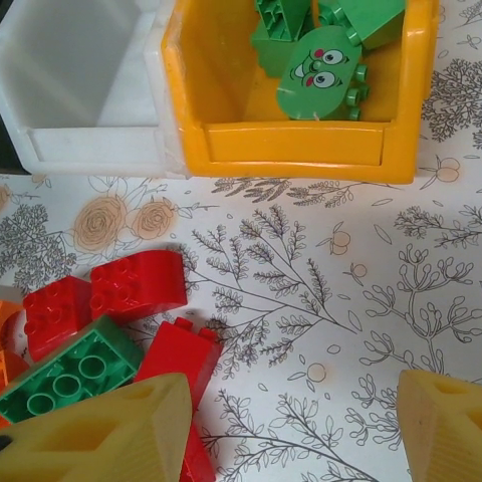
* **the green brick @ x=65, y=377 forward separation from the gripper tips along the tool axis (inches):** 3
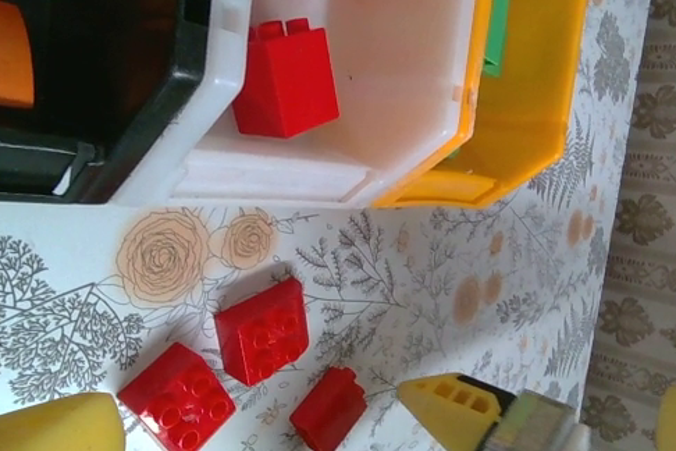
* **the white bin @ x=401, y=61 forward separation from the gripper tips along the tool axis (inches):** 7
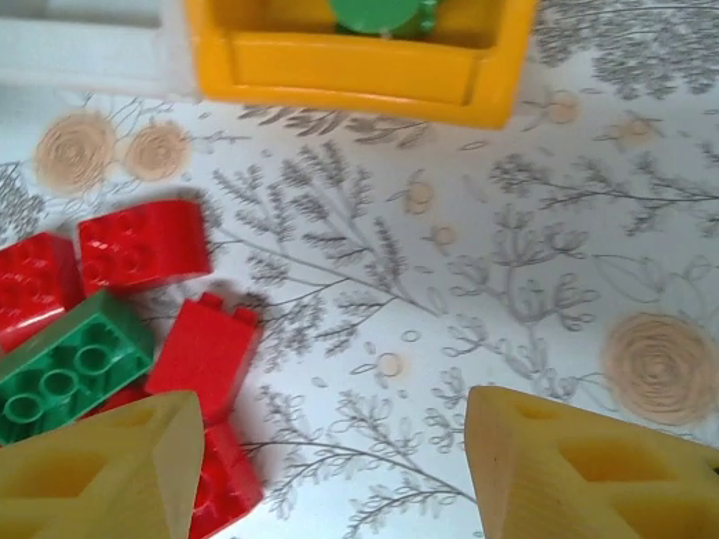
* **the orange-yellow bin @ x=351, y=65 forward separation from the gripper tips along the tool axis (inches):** 5
